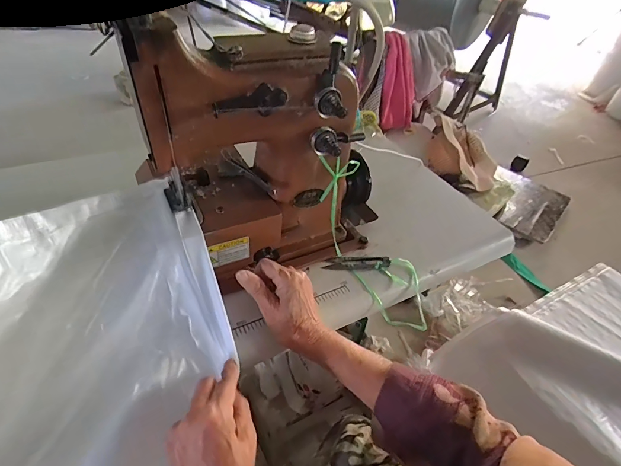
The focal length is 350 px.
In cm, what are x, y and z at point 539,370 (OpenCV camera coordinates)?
(42.6, 25.5, 64.4)

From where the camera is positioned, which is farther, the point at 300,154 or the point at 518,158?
the point at 518,158

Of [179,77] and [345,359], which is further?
[345,359]

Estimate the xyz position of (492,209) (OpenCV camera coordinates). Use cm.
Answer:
(63.6, -8.2, 121.2)

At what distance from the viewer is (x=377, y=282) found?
1.674ft

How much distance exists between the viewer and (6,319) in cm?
33.6

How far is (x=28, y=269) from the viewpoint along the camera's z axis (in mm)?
362

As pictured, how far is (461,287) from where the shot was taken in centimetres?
145.1

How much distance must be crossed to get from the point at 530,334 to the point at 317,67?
24.73 inches

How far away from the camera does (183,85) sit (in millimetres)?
323

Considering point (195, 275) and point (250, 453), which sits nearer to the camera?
point (250, 453)

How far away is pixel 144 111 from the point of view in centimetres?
32.1

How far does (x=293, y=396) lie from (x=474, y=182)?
0.890m

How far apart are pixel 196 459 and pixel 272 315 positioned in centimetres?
15.1

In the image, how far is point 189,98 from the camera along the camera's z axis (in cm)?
33.3

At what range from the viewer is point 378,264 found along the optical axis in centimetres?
51.4

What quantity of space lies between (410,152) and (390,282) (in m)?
0.862

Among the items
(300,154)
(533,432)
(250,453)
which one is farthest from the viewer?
(533,432)

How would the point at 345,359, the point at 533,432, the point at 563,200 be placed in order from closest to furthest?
the point at 345,359 < the point at 533,432 < the point at 563,200

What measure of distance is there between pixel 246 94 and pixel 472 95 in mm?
2149

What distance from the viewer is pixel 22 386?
0.323 m

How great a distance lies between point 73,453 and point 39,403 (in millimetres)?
57

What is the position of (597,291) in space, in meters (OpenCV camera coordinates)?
(0.714, 0.145, 0.861)
